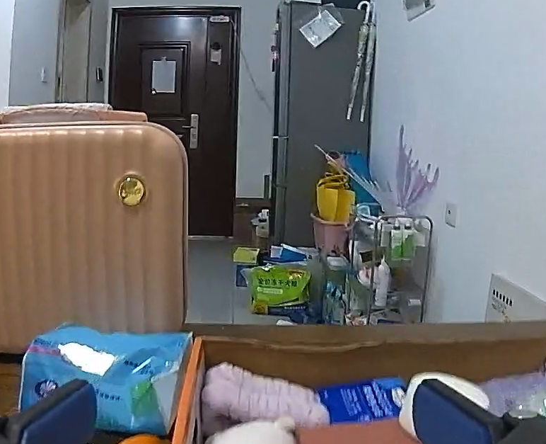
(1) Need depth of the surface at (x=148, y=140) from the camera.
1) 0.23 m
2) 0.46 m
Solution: 2
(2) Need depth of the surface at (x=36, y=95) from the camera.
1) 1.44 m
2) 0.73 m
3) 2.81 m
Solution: 3
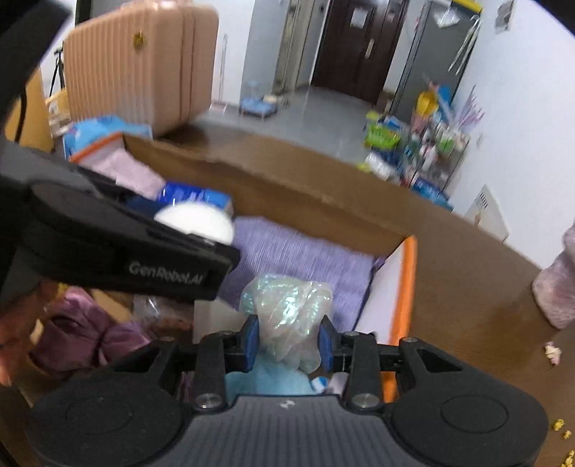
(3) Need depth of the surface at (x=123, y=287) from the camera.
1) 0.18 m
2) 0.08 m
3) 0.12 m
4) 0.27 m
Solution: 2
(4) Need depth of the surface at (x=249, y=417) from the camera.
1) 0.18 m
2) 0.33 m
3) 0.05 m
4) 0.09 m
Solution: 3
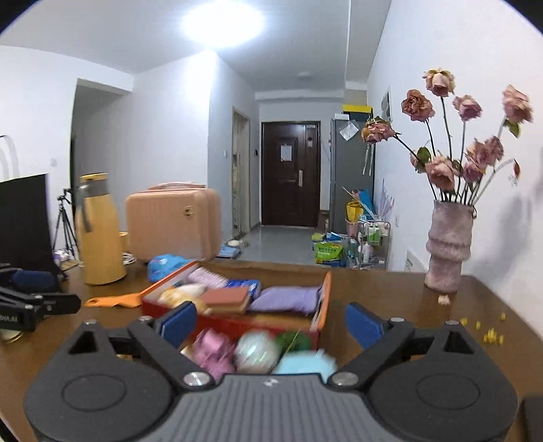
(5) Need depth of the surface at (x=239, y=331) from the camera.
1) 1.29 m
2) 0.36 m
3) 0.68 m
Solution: 2
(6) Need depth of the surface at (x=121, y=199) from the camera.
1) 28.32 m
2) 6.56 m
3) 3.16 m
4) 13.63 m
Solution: 3
